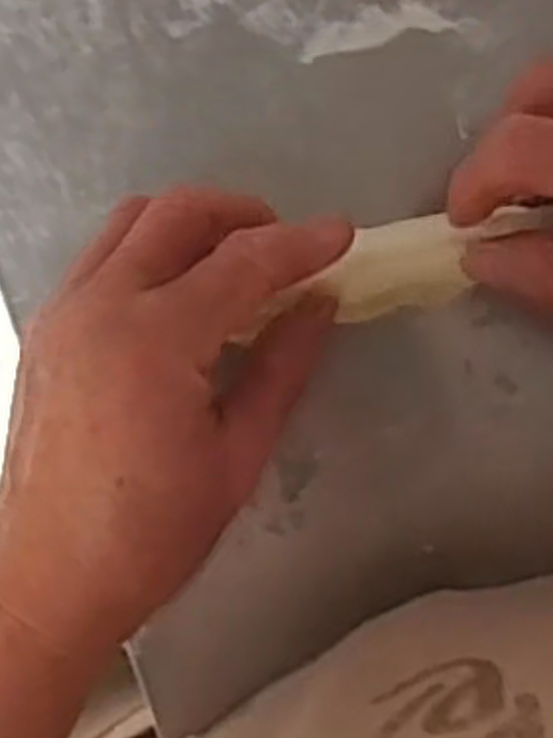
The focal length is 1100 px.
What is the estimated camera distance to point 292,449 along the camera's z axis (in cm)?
42.3

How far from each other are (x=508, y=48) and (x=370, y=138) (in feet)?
0.202

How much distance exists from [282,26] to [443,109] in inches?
2.72

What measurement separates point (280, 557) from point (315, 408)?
56 millimetres

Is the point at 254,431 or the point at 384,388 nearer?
the point at 254,431

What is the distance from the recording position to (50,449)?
12.93 inches

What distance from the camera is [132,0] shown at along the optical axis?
16.06 inches

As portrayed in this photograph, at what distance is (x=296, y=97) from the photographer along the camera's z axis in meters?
0.410

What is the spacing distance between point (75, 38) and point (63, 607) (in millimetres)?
212

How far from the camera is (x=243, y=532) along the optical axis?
1.392 feet

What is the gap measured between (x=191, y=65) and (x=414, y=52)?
8.5 cm

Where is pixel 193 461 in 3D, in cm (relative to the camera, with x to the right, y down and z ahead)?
(-2.4, 2.6, 32.2)

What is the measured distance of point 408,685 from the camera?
33.4 centimetres

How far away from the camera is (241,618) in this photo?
0.430 meters

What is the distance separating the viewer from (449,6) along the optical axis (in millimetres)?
406

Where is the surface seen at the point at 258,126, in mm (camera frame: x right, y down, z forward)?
(-6, -92, 410)

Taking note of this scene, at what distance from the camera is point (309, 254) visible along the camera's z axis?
343 mm

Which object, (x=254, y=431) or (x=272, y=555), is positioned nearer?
(x=254, y=431)

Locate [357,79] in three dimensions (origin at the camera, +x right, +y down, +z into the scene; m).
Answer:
(0.031, -0.109, 0.410)

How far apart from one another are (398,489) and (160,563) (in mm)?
124

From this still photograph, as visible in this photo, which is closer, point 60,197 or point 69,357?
point 69,357
